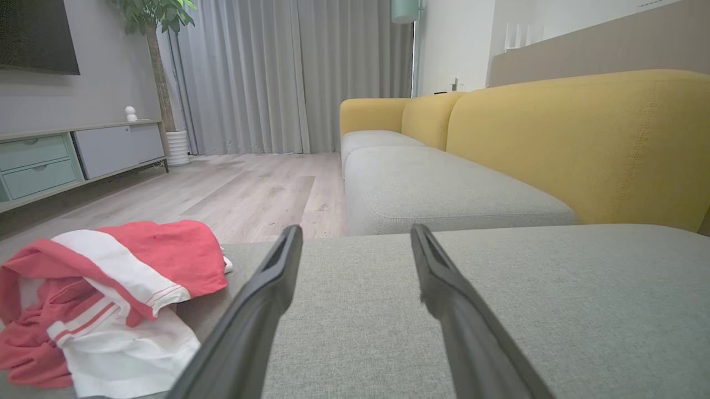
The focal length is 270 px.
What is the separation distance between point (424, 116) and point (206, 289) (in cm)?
204.3

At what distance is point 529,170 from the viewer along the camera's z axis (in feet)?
3.066

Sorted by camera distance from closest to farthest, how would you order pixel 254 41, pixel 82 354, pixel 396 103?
1. pixel 82 354
2. pixel 396 103
3. pixel 254 41

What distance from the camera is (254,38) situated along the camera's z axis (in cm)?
321.7

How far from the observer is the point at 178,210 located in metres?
1.647

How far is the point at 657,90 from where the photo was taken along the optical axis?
0.572 metres

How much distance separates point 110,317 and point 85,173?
7.212ft

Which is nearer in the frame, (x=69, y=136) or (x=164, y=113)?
(x=69, y=136)

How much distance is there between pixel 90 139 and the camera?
1.743 meters

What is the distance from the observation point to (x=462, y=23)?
205.3 cm

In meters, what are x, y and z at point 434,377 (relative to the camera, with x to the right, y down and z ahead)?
(0.062, 0.130, 0.210)

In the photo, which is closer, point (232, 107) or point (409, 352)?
point (409, 352)

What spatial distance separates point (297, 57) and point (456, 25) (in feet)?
6.411

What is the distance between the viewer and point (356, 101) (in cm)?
282.5

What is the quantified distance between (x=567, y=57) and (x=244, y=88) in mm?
3360

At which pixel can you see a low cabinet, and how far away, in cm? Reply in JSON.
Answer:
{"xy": [66, 155], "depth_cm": 159.4}

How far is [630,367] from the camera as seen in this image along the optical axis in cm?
21.0

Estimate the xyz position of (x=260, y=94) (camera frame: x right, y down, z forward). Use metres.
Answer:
(-1.209, -1.493, 3.416)
